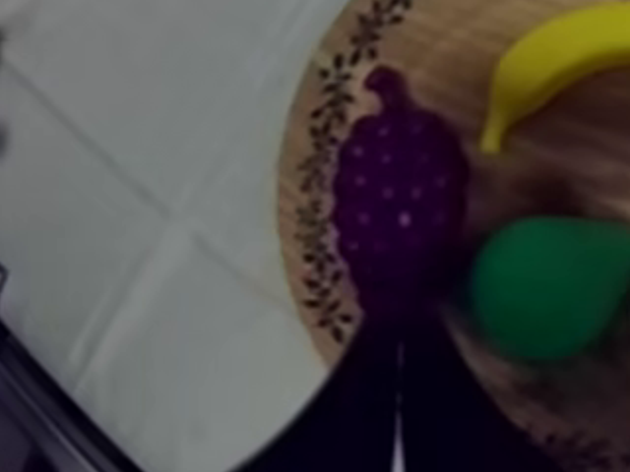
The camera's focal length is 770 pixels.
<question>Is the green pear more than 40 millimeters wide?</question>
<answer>yes</answer>
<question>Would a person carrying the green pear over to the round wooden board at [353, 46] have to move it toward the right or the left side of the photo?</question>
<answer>left</answer>
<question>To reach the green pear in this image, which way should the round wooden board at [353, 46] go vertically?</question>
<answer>down</answer>
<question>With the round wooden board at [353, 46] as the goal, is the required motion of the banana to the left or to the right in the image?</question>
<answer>left</answer>
